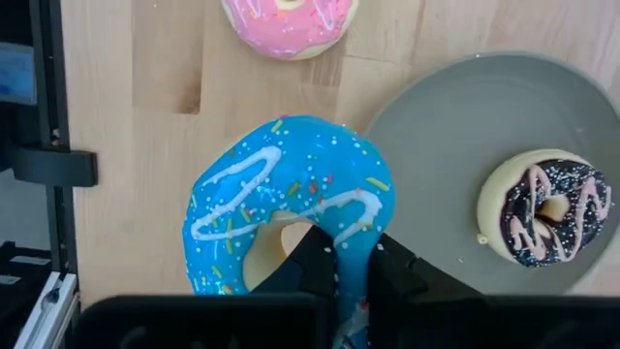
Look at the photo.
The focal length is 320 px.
Tell me how far into the scene the dark donut sits, measured from the camera. I need it in centimetres.
Answer:
22.0 cm
Point to the grey plate, then give the depth in centimetres.
Answer:
[465, 145], 22.1 cm
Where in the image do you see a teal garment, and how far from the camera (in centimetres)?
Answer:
I can't find the teal garment in this picture.
Where in the image do you see the blue donut, and how far from the camera (in centimetres)?
Answer:
[290, 209], 8.8 cm
From where this photo was taken, how far away is the spot at pixel [75, 114]? I need it in centimetres.
Answer:
21.5 cm
Give a pixel on the pink donut, and its distance along the optical axis in centimetres.
Answer:
[289, 23], 17.5 cm
